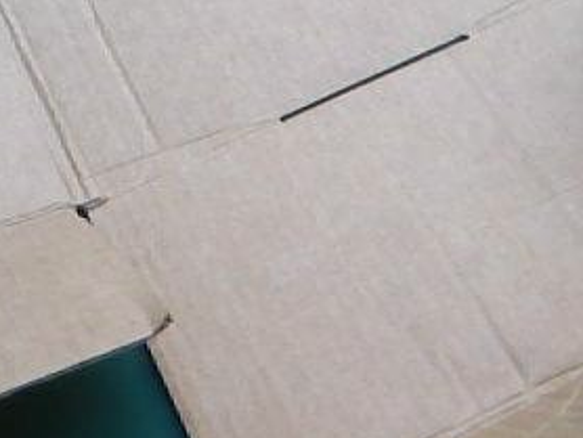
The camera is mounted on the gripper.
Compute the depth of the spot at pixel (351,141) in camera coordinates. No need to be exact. 0.28 m
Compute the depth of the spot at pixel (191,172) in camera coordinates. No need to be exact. 0.28 m
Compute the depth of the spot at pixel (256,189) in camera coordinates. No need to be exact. 0.28 m
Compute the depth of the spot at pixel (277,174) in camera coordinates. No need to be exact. 0.28 m
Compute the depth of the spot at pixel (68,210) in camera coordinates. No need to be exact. 0.28 m
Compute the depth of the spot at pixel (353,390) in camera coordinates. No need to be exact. 0.24 m
